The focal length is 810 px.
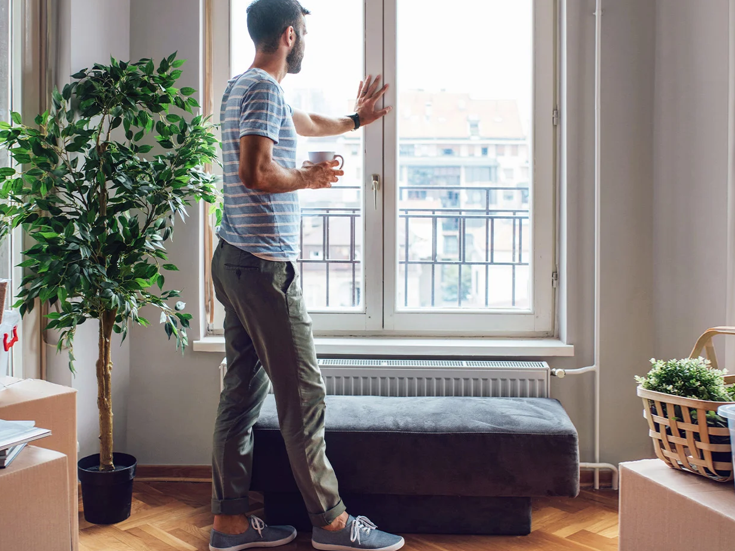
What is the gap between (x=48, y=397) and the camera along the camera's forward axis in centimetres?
209

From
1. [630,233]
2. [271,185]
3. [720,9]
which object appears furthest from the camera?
[630,233]

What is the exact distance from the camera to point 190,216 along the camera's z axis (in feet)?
9.92

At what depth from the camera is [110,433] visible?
2.61 metres

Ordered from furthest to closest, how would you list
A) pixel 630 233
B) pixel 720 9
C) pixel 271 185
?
pixel 630 233 > pixel 720 9 > pixel 271 185

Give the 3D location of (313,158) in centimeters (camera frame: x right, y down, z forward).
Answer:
(-15, -33, 226)

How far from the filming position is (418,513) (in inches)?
100

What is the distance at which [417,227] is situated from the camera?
319cm

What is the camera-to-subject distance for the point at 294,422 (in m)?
2.28

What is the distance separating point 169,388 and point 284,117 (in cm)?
131

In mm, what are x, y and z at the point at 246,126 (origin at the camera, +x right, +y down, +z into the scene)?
(-323, -398, 2159)

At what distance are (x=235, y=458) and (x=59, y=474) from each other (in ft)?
2.44

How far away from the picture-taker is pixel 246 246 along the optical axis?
7.26 feet

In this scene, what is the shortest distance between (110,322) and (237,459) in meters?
0.61

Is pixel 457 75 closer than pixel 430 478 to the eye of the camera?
No

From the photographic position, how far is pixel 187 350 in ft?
10.1

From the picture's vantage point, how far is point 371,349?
304 cm

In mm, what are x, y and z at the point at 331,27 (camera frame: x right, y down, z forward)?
(-140, -958, 3130)

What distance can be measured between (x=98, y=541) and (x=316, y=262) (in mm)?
1310

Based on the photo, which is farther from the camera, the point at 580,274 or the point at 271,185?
the point at 580,274

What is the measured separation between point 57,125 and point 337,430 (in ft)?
4.16

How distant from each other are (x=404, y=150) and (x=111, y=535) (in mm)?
1722
